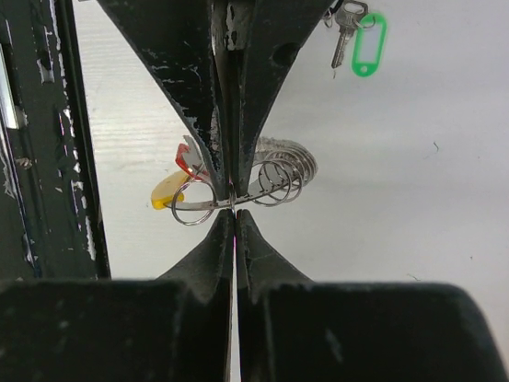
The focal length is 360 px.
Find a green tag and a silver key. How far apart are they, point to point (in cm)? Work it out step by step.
Green tag: at (367, 52), depth ≈ 29.1 cm
Silver key: at (352, 11), depth ≈ 28.1 cm
Gap across the image ≈ 3.3 cm
Depth gap = 29.1 - 28.1 = 1.0 cm
Straight-line distance = √(gap across the image² + depth gap²) = √(3.3² + 1.0²) = 3.4 cm
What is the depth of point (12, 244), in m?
0.343
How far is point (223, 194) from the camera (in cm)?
14.4
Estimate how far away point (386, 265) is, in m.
0.356
